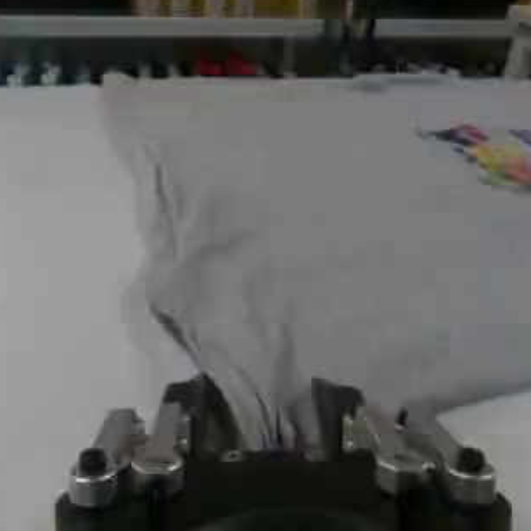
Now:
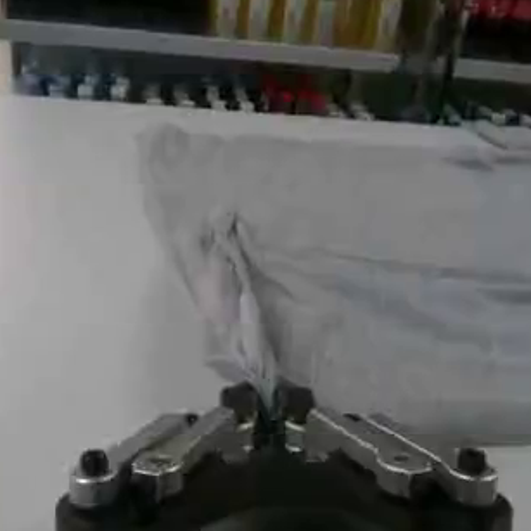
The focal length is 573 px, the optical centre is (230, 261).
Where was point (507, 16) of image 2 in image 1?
out of view
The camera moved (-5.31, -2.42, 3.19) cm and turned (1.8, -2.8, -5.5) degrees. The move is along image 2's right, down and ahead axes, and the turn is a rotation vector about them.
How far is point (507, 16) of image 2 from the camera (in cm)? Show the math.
Match in image 1: out of view, so can't triangulate
Estimated depth: about 129.5 cm
